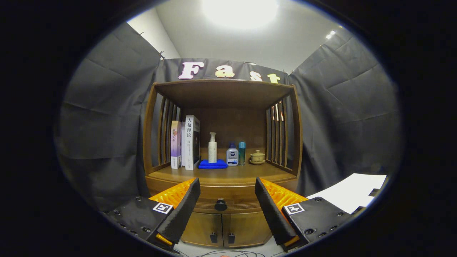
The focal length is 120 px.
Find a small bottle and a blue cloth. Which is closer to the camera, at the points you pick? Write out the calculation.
Small bottle: at (241, 145), depth ≈ 59.0 cm
Blue cloth: at (205, 165), depth ≈ 50.4 cm
Compare the depths: 50.4 < 59.0
Closer to the camera: blue cloth
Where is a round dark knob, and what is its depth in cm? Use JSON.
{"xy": [219, 206], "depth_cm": 26.9}
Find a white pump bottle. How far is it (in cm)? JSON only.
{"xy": [211, 144], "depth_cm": 57.9}
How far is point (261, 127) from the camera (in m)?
0.71
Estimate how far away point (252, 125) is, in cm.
70.6
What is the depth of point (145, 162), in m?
0.31
